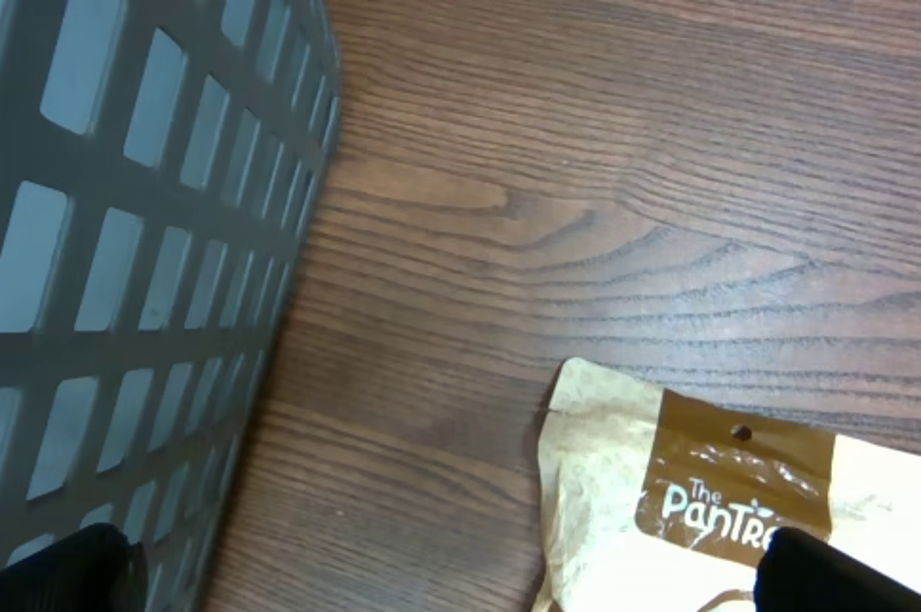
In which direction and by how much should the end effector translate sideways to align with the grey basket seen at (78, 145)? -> Estimate: 65 millimetres to the left.
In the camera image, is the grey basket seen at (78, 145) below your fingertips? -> No.
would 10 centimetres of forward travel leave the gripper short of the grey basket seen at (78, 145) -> no
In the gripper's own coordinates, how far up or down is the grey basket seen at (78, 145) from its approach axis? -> Move the gripper 55 millimetres up.
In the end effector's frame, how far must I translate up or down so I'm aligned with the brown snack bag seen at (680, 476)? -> Shift 81 millimetres down.
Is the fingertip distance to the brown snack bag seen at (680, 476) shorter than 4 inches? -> no
